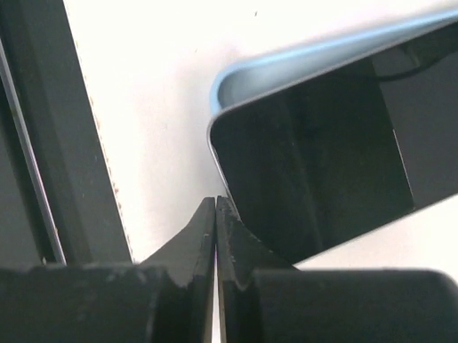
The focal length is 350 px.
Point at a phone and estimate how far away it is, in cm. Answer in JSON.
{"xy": [361, 144], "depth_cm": 15.0}
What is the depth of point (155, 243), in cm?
16.1
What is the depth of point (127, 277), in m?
0.03
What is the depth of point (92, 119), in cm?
15.4
